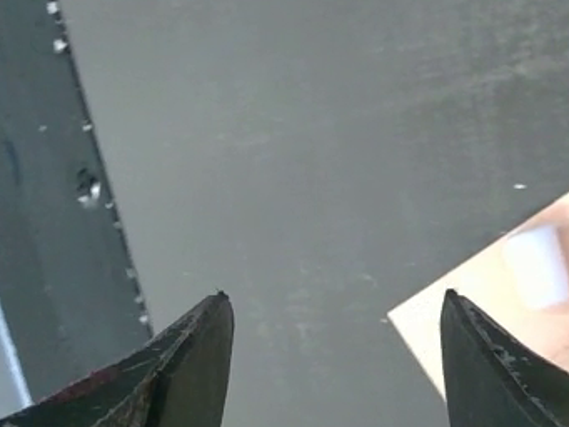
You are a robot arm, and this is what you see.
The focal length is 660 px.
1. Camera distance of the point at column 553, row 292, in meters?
0.194 meters.
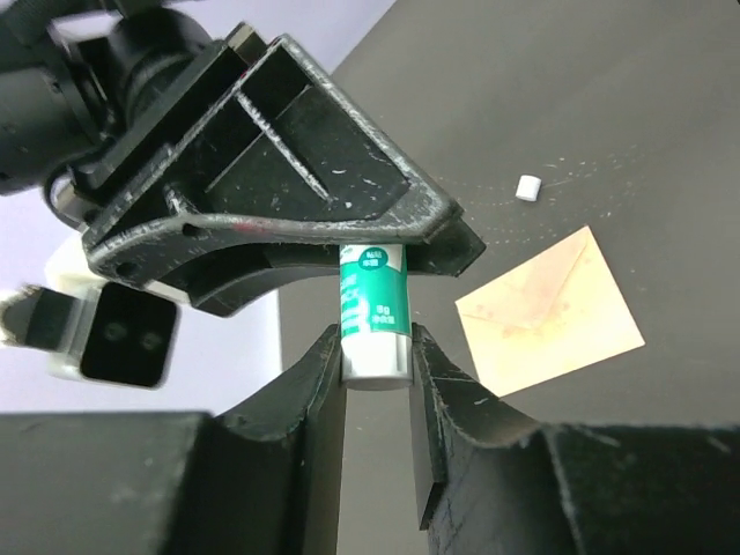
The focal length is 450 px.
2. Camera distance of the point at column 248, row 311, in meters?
0.805 meters.
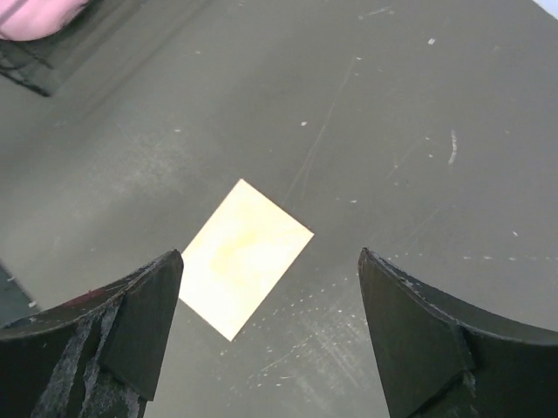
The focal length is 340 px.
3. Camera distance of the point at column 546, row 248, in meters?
0.388 meters.
